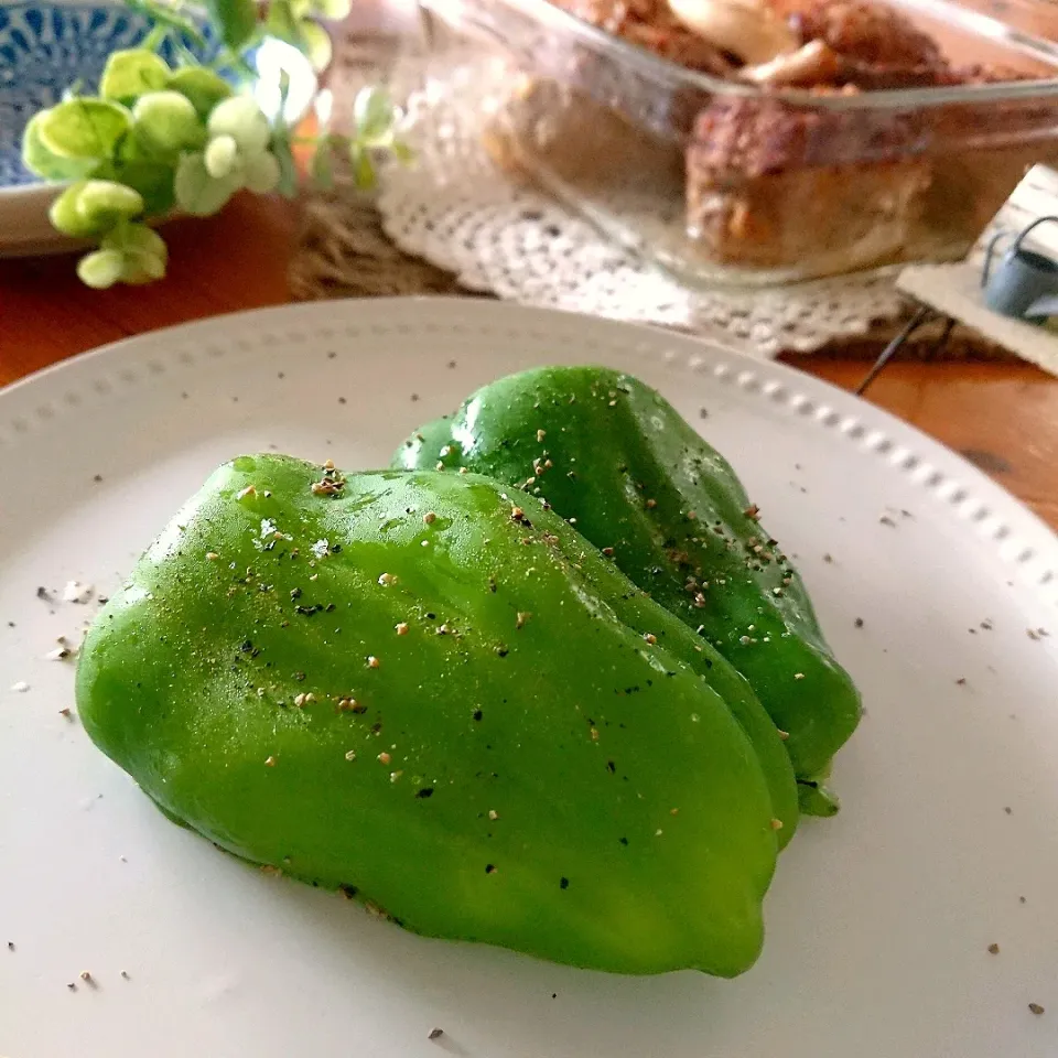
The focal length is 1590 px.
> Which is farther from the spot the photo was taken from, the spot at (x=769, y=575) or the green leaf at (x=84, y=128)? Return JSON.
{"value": "green leaf at (x=84, y=128)"}
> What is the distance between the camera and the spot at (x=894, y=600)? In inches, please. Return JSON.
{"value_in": 10.9}
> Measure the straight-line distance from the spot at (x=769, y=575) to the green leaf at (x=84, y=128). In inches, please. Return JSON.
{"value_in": 6.5}
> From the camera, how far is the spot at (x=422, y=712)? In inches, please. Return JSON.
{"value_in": 8.8}
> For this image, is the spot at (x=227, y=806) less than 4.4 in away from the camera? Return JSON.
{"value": false}
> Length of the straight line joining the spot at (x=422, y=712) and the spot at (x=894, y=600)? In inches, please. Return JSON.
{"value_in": 3.8}
